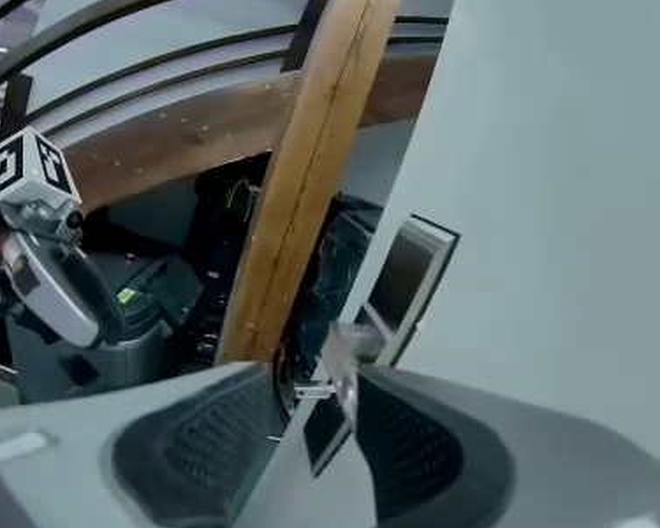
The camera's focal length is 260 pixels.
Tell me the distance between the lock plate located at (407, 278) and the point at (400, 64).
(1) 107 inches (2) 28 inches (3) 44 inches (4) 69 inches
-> 2
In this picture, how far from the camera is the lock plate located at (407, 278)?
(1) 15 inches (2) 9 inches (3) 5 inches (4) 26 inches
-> 2
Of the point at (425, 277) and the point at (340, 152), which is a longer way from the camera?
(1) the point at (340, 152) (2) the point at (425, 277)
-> 1
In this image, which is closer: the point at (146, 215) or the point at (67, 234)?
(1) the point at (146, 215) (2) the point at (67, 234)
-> 2
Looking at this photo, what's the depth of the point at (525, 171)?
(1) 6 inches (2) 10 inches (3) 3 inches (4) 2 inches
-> 1
